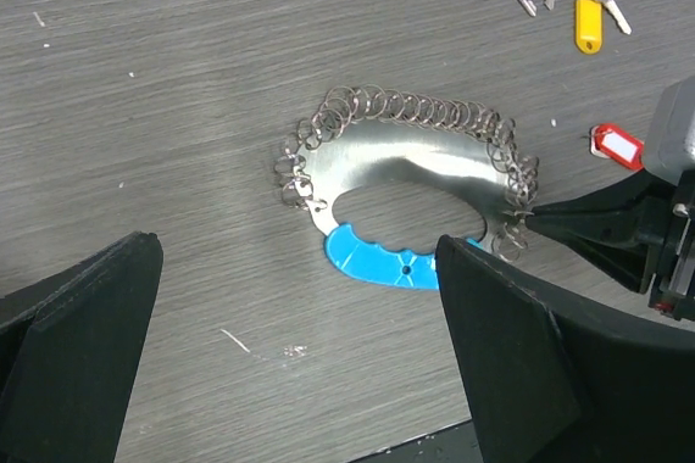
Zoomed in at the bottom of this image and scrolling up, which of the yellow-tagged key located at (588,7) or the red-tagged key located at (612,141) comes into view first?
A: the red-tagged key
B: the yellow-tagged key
A
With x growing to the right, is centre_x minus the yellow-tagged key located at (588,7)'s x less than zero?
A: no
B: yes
B
